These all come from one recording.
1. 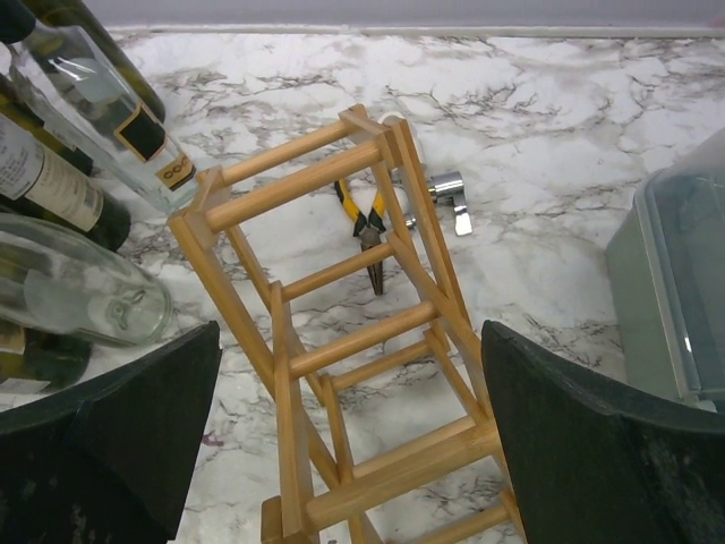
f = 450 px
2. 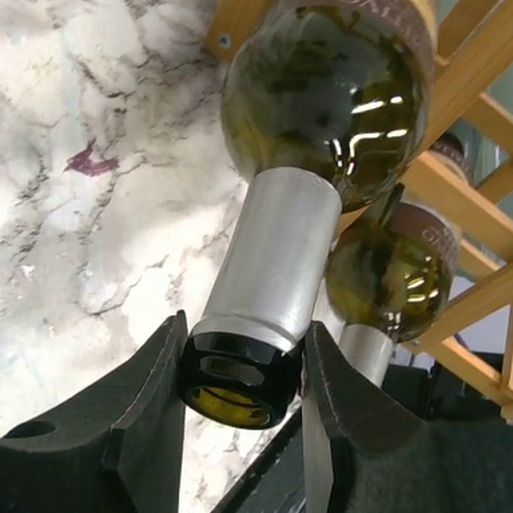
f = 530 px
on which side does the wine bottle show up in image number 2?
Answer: right
